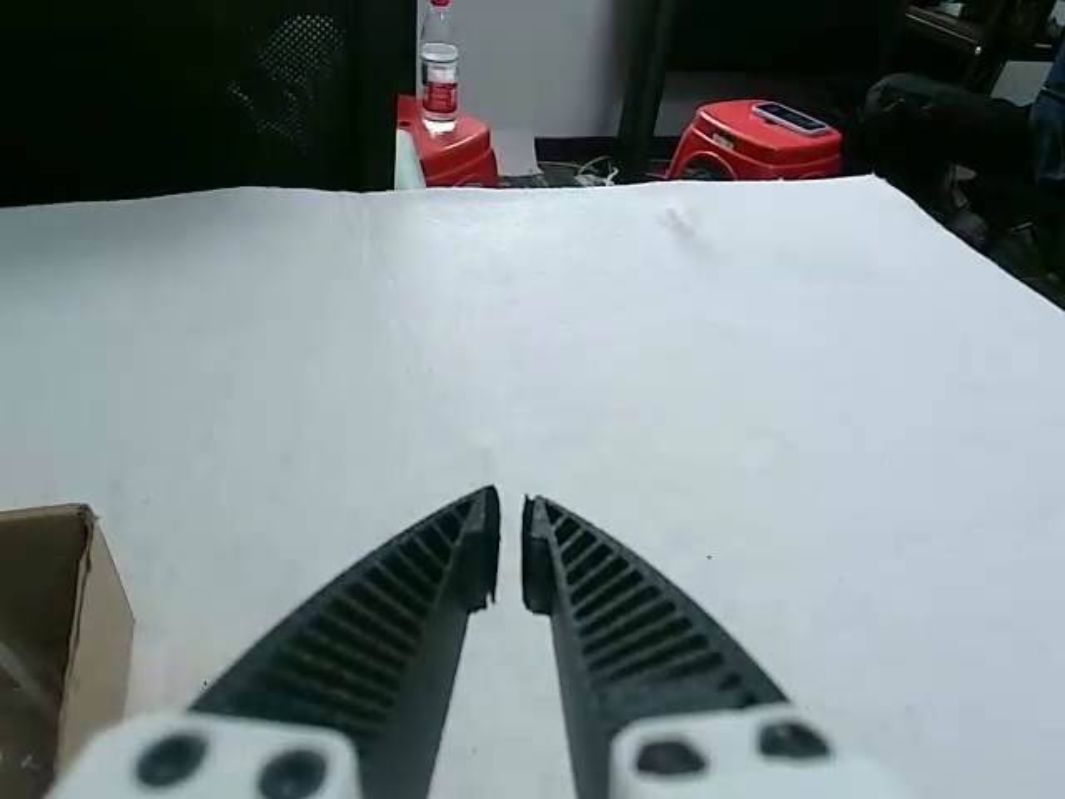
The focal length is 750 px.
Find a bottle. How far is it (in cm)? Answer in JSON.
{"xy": [438, 34], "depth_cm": 119.8}
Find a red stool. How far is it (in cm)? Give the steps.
Position in the image: (726, 133)
Edge pixels: (681, 139), (841, 139)
Size in pixels = 841 − 681 = 160 px
Actual size ≈ 29.0 cm
Depth = focal length × actual size ÷ size in pixels = 750 × 29.0 ÷ 160 = 135.9 cm
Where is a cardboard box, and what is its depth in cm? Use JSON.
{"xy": [39, 686], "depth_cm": 16.9}
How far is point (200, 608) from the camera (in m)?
0.23
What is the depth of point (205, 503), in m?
0.26
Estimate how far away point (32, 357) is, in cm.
30.5
